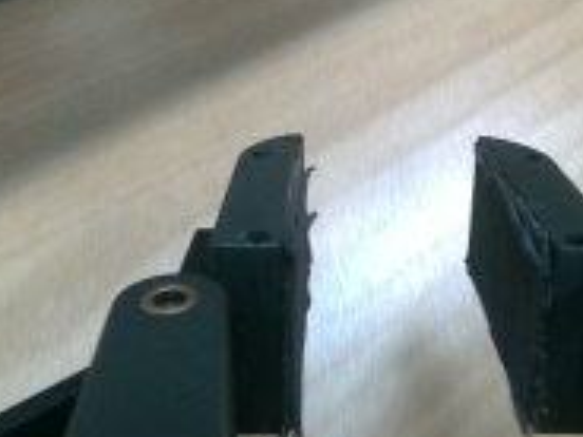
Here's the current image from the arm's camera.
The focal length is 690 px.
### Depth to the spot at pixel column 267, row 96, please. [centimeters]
14.4 cm

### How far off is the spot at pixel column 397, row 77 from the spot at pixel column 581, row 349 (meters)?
0.085 m

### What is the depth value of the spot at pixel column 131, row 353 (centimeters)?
6.7 cm

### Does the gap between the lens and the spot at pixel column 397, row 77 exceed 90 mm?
yep

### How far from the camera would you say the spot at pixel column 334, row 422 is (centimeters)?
11.3 cm

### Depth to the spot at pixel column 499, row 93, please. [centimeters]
14.8 cm

